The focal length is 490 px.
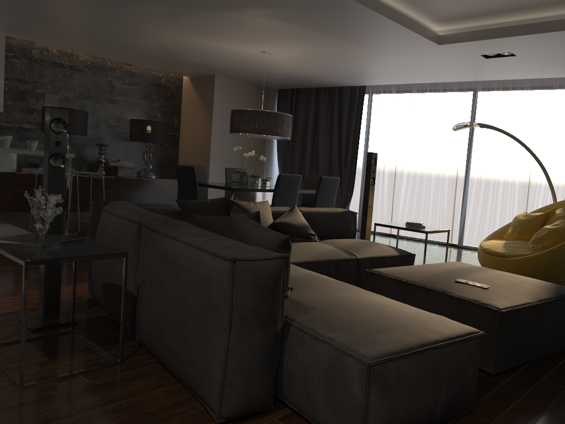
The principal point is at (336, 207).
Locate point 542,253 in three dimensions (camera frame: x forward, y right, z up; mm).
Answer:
(4419, 1877, -423)

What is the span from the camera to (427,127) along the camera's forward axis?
26.0 ft

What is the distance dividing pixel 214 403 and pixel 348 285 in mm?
1044

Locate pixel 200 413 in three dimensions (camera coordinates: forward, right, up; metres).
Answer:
(2.01, -0.56, -0.85)

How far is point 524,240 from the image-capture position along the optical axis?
514cm

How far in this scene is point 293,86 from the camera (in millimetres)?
8810

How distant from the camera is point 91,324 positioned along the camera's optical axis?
2.93 metres

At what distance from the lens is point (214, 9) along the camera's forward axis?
4683 mm

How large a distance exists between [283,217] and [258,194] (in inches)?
96.2

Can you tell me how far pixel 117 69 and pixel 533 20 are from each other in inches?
250

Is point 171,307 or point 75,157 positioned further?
point 75,157

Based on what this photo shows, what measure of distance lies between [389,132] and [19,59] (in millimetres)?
5647

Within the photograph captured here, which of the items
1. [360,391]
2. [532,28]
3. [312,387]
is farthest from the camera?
[532,28]

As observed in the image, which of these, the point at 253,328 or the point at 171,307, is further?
the point at 171,307

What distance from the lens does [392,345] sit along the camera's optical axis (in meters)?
1.85

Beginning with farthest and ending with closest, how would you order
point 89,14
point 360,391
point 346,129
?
point 346,129 > point 89,14 > point 360,391

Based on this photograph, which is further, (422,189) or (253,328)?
(422,189)

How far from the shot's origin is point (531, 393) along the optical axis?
2466 millimetres

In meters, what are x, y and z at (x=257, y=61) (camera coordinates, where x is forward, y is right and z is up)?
(6.89, -1.10, 2.07)

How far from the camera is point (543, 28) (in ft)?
15.1

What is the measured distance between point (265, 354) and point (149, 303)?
752 mm

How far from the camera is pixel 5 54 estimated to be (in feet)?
22.1

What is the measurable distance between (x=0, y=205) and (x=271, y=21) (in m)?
4.34
